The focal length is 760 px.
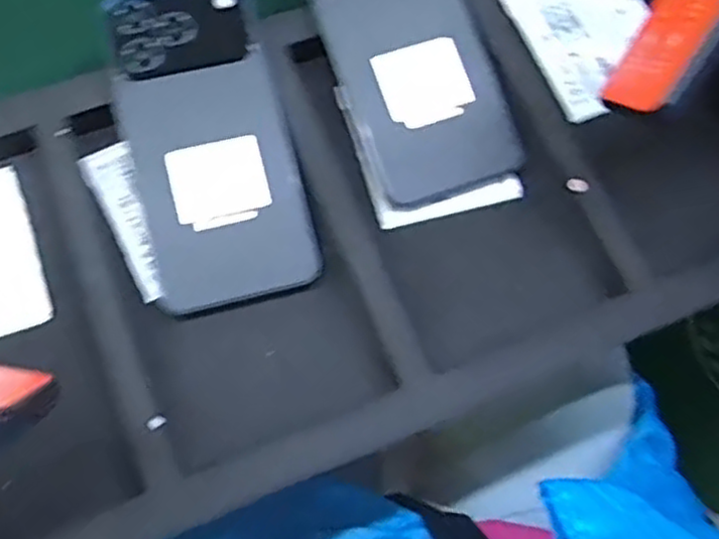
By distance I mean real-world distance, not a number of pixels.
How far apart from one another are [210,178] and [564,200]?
172 mm

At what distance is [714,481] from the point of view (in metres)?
1.219

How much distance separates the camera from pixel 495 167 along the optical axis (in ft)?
1.286

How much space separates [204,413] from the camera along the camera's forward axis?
0.334 meters

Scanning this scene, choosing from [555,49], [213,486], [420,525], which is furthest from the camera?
[420,525]

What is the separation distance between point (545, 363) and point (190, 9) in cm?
24.3

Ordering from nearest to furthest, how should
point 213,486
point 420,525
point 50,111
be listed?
point 213,486, point 50,111, point 420,525

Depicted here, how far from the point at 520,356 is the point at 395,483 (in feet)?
1.012

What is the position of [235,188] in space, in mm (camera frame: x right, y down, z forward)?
(-60, -39, 360)

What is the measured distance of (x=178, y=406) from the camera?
0.331 m

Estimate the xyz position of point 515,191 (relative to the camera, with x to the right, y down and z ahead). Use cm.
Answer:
(7.8, -4.0, 39.4)

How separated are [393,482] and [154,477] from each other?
0.359 m

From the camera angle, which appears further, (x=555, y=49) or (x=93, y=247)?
(x=555, y=49)

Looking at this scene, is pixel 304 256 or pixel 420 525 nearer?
pixel 304 256

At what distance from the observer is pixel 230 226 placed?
0.357 metres

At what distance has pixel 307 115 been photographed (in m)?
0.375

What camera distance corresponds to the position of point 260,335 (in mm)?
355

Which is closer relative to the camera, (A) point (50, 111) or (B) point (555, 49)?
(A) point (50, 111)

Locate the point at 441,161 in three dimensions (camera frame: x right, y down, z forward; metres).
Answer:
(0.040, -0.055, 0.388)

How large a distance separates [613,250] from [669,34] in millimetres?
101

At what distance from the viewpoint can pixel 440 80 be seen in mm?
389

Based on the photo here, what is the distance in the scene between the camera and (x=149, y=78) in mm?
360
